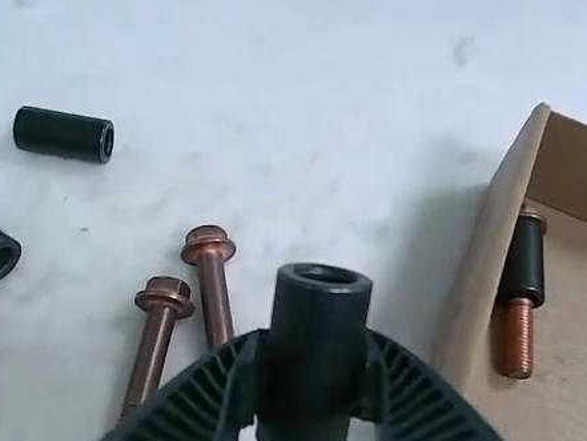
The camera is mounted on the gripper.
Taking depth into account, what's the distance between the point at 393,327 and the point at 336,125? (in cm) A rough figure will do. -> 12
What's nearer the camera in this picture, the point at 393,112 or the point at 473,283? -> point at 473,283
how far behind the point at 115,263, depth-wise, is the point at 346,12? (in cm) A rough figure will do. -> 13
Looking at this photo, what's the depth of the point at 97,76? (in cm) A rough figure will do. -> 32
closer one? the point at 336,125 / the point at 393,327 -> point at 393,327
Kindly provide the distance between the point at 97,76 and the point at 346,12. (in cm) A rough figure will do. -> 15
